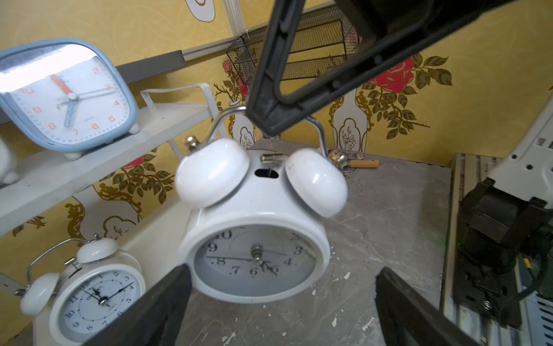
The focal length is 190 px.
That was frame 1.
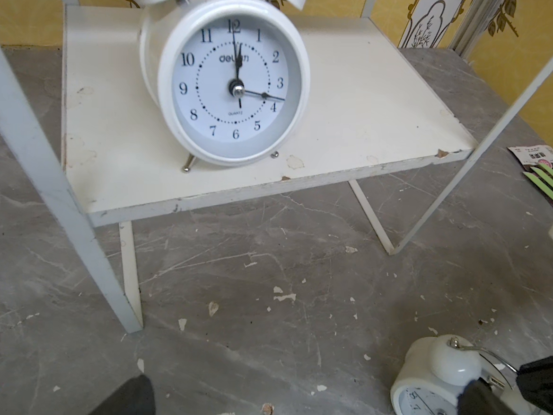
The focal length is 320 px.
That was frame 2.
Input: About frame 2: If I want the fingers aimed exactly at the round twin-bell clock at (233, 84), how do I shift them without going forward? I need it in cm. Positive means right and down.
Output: [-3, -7]
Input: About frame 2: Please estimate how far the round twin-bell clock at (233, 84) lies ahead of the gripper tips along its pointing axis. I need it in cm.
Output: 10
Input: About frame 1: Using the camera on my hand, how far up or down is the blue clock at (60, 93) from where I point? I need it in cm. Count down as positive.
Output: -6
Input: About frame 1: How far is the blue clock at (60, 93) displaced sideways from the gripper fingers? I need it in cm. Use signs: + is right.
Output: -21
